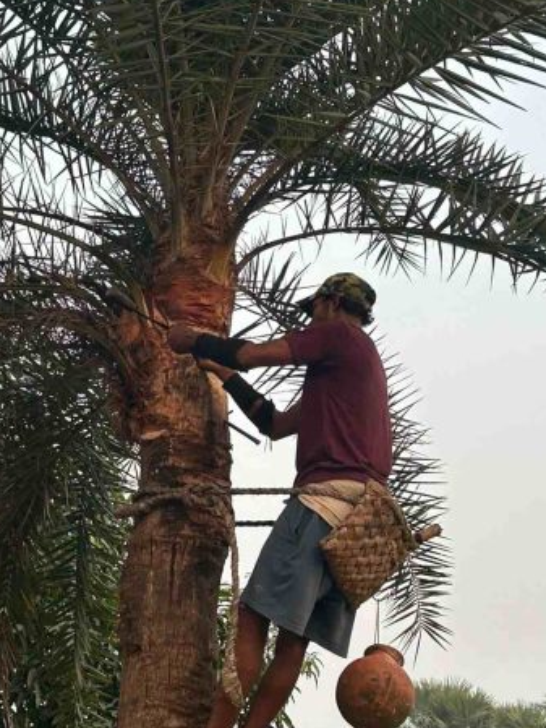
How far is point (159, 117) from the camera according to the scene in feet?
19.9

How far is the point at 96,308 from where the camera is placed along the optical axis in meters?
5.94

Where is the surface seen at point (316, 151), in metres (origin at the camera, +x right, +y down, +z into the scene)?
(0.20, -0.96, 6.26)

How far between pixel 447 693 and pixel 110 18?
43982mm

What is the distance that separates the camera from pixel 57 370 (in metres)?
6.56

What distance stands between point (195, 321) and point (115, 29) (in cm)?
120

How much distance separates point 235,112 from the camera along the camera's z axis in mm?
6141

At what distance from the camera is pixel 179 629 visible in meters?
5.19

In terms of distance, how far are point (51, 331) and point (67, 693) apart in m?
2.90

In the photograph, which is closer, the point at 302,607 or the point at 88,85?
the point at 302,607

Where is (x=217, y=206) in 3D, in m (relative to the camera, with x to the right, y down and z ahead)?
(-0.24, -0.69, 6.11)

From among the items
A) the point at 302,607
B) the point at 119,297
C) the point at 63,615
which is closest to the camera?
the point at 302,607

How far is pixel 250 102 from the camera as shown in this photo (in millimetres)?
5872

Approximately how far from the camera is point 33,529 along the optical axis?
22.8 ft

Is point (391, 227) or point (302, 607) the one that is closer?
point (302, 607)

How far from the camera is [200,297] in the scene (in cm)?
579

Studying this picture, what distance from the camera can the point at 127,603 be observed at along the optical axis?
5.30 meters

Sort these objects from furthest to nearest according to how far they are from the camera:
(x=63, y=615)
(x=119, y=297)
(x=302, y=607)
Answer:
1. (x=63, y=615)
2. (x=119, y=297)
3. (x=302, y=607)

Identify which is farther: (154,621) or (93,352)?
(93,352)

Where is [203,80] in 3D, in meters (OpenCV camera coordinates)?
(-0.28, -1.15, 5.62)

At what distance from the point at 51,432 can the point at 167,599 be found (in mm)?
1762

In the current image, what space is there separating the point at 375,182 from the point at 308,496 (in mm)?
2219

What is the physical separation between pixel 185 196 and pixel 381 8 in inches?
45.7
